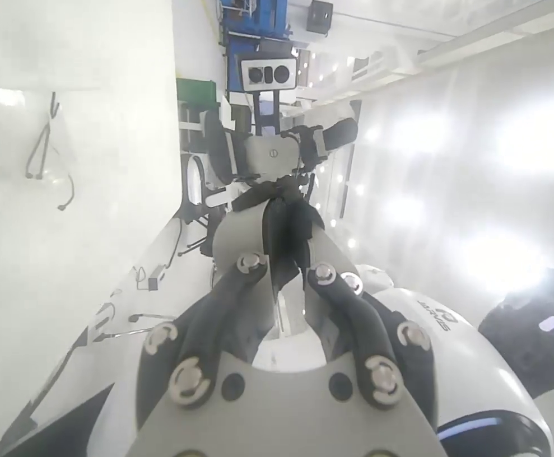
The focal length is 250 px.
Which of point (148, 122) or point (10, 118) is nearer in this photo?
point (10, 118)

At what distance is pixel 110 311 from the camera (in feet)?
5.619

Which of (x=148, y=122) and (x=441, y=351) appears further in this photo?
(x=148, y=122)

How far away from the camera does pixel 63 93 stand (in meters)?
0.295

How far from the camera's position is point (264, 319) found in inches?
3.89

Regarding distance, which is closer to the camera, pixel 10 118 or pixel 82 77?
pixel 10 118

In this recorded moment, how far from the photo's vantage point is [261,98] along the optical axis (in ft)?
0.984

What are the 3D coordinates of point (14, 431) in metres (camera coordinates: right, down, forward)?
(-0.592, 0.456, 0.652)

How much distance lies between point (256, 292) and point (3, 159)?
28.5 cm

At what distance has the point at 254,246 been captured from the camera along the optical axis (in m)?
0.111

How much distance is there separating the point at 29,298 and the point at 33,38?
0.258 meters

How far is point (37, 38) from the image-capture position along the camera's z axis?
253 millimetres

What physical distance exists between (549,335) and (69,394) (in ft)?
6.398

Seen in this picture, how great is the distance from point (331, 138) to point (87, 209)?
336 millimetres

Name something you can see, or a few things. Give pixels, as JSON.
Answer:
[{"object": "tie", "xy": [283, 228]}]

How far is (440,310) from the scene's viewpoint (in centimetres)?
43.3

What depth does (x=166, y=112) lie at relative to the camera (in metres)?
0.634

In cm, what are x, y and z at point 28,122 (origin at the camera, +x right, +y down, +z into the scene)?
(-24.0, -10.4, 25.2)
